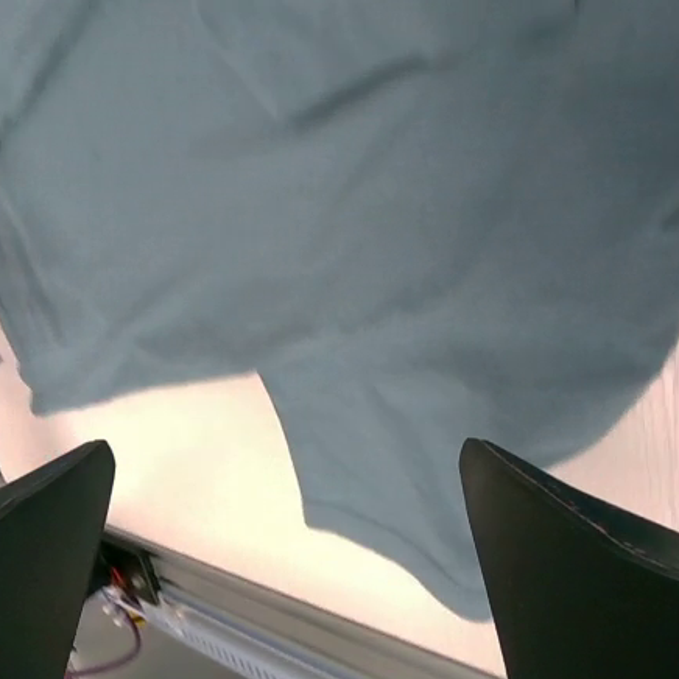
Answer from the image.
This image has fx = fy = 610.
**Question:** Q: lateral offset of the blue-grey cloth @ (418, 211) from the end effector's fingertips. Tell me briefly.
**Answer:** From here, 6.0 centimeters to the right.

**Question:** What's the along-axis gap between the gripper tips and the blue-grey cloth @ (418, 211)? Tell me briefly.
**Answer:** 15.4 centimeters from the fingertips.

